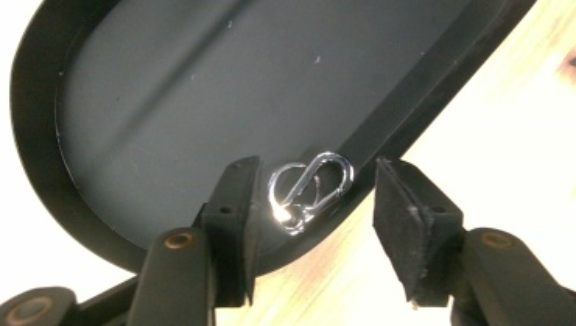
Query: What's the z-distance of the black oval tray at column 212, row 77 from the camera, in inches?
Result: 6.7
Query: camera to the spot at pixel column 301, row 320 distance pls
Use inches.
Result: 6.9
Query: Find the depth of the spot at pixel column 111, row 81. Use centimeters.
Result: 16.4
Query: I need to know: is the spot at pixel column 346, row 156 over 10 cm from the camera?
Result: Yes
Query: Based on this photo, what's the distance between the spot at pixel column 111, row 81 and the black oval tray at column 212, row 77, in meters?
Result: 0.049
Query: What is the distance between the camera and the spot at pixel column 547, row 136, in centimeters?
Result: 19.5
